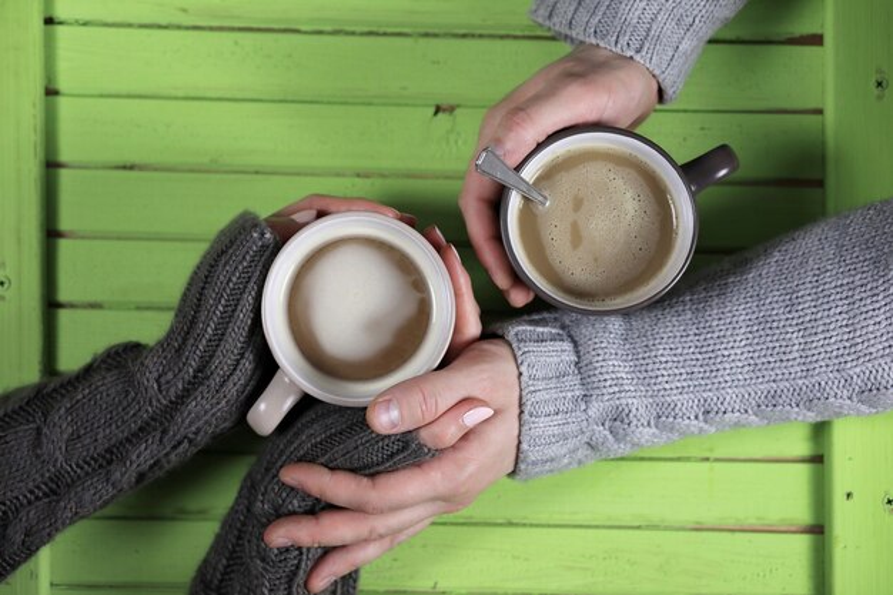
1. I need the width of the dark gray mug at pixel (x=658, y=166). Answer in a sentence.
From the image, the width of the dark gray mug at pixel (x=658, y=166) is estimated at 9.6 centimetres.
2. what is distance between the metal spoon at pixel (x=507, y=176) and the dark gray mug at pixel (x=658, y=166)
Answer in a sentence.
The real-world distance between the metal spoon at pixel (x=507, y=176) and the dark gray mug at pixel (x=658, y=166) is approximately 8.0 centimetres.
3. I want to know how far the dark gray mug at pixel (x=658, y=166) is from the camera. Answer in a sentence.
Relative to the camera, the dark gray mug at pixel (x=658, y=166) sits at a depth of 74.8 centimetres.
